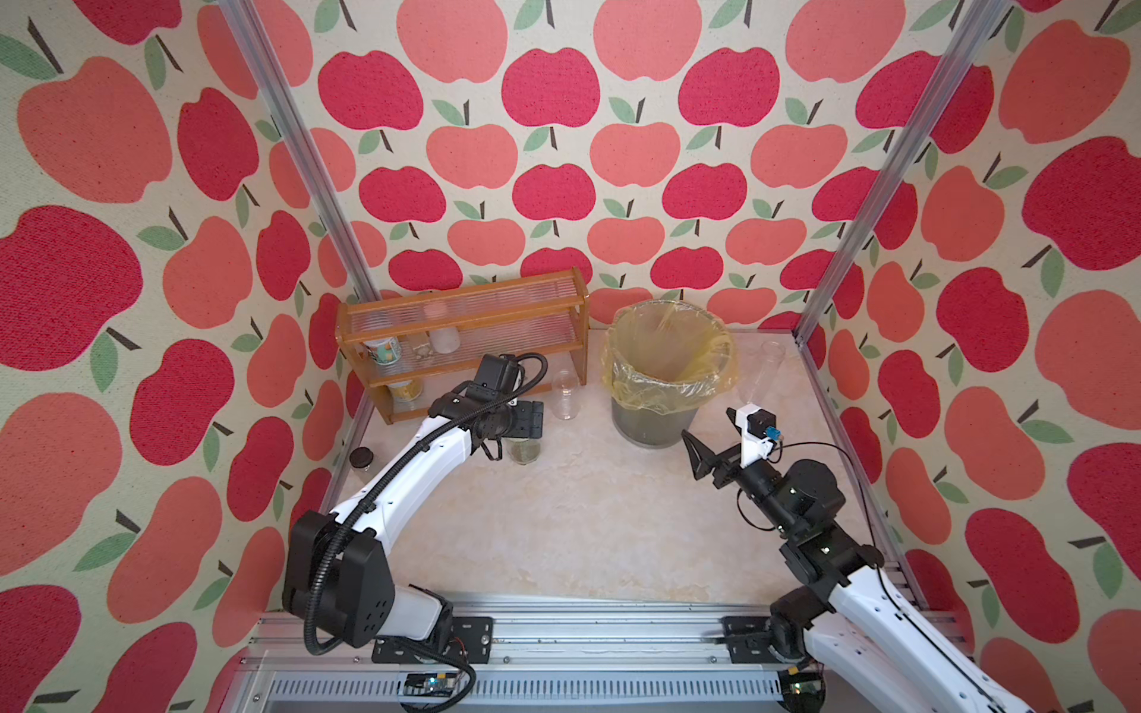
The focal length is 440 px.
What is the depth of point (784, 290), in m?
1.167
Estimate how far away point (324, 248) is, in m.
0.951
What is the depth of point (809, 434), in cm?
102.6
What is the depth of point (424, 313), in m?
0.898
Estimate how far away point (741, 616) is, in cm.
77.3
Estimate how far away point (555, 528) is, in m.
0.889
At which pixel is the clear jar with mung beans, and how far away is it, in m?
(565, 383), 0.993 m
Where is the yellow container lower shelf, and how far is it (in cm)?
(408, 390), 102.3 cm
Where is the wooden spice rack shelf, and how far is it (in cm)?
(391, 346), 93.0 cm
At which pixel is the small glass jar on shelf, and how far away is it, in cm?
(425, 355), 96.4 cm
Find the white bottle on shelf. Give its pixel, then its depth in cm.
(445, 340), 97.1 cm
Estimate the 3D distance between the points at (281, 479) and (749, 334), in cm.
117.3
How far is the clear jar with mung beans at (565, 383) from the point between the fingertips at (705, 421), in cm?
35.6
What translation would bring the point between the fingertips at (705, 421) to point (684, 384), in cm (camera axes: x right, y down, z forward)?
-2.4, -6.1, 4.0
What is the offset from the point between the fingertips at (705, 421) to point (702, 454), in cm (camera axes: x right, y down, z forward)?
-2.9, 4.1, -7.8
